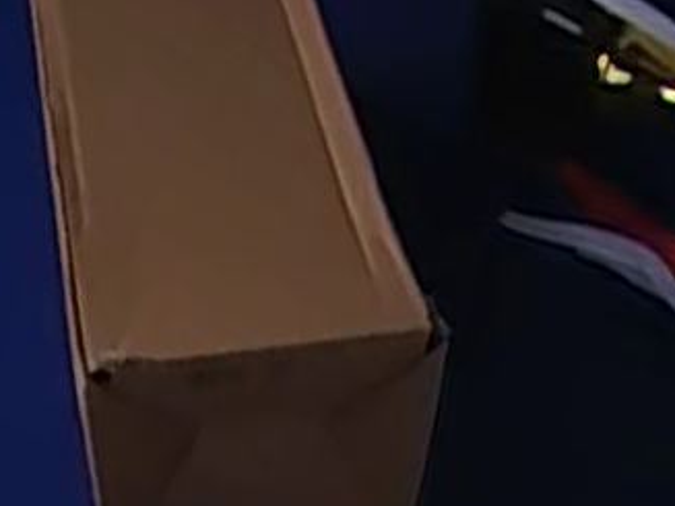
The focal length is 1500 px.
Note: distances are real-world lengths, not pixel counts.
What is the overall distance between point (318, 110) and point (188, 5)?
3.22 inches

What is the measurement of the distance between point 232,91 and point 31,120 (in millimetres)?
124

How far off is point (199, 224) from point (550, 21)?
173mm

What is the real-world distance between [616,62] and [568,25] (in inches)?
1.26

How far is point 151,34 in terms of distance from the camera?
22.43 inches

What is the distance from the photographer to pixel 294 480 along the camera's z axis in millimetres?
492

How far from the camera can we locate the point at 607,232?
612 millimetres

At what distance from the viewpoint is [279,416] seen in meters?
0.46

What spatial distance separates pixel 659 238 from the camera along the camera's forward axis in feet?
2.00

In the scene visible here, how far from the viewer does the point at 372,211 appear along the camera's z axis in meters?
0.47

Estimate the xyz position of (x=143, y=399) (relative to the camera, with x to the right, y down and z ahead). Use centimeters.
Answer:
(-5.5, 4.2, 42.9)

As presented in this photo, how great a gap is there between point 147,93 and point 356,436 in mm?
170

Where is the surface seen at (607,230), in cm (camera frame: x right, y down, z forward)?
(11.0, -0.9, 61.1)

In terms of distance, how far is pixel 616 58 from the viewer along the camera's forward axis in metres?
0.61

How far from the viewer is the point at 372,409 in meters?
0.47

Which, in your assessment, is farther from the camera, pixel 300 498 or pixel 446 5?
pixel 446 5

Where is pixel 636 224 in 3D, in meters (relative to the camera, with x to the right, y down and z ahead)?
(0.122, -0.012, 0.616)

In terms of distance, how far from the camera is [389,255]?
45.8 cm
